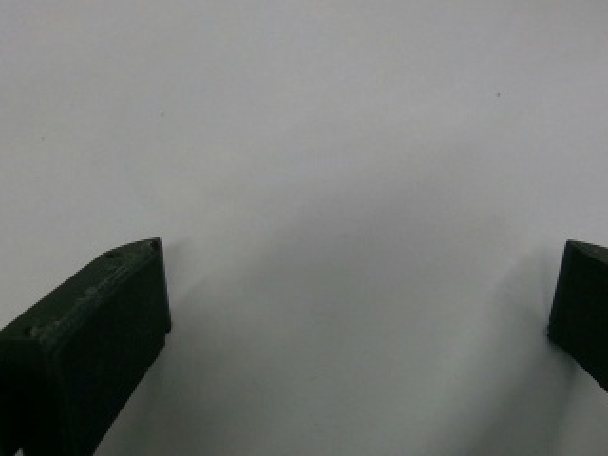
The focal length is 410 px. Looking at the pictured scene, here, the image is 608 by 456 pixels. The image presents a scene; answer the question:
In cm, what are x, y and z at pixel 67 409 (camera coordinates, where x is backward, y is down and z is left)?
(-5.7, 2.5, 3.2)

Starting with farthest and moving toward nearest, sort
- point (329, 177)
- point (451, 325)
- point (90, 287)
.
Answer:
point (329, 177) → point (451, 325) → point (90, 287)

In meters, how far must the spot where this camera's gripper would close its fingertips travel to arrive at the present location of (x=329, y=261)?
0.01

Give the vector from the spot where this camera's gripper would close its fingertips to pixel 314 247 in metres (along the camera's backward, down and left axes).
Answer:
(0.003, -0.002, 0.012)

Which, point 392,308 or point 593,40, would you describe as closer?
point 392,308

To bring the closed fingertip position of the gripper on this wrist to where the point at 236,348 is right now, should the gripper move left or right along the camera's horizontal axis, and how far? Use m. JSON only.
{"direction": "left", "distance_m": 0.031}

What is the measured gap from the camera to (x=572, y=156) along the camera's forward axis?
0.389 feet

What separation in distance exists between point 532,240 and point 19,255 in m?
0.14

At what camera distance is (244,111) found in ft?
0.43

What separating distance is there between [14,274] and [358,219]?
0.301ft

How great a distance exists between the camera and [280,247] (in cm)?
11.0

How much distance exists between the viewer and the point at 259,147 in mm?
125

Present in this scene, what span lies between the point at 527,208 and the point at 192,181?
0.312 ft

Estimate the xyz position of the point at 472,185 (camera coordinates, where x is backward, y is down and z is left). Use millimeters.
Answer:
(-116, -12, -48)

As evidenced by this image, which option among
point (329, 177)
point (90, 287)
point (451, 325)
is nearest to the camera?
point (90, 287)

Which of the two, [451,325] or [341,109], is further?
[341,109]

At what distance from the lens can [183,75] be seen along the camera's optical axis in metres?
0.14

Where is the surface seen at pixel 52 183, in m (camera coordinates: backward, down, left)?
(-0.123, -0.013, 0.073)

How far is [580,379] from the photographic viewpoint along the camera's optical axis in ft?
0.30

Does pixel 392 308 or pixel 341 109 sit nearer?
pixel 392 308

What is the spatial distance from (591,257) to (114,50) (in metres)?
0.15

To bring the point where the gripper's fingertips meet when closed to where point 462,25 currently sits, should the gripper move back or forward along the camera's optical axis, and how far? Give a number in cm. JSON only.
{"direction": "forward", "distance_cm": 3.2}

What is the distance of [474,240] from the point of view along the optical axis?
0.11m

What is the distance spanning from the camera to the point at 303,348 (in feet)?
0.32

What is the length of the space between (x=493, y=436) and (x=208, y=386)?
0.213 ft

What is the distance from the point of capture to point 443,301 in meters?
0.10

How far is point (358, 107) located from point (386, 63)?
22 mm
